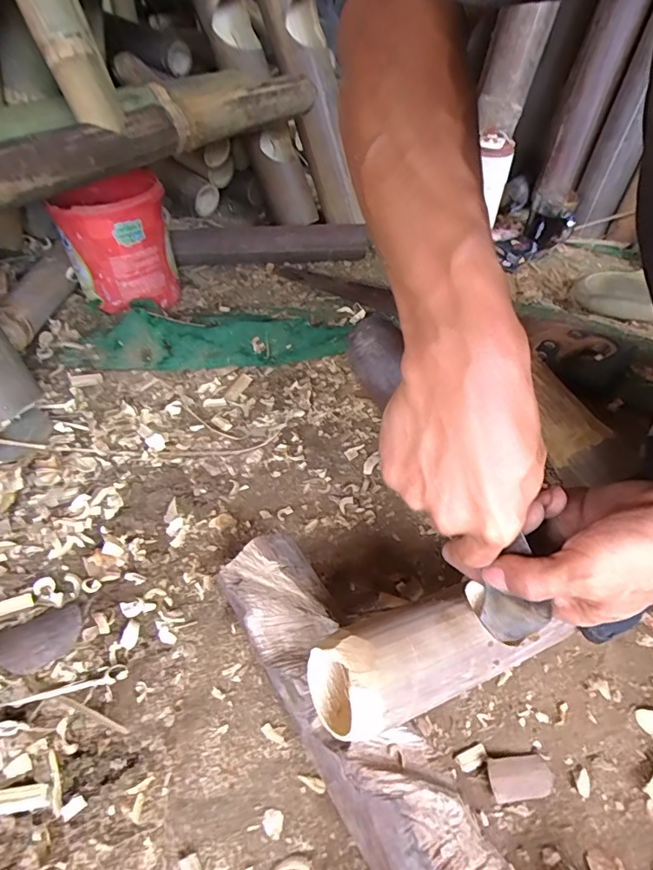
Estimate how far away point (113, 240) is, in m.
0.60
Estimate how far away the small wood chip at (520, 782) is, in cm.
34.5
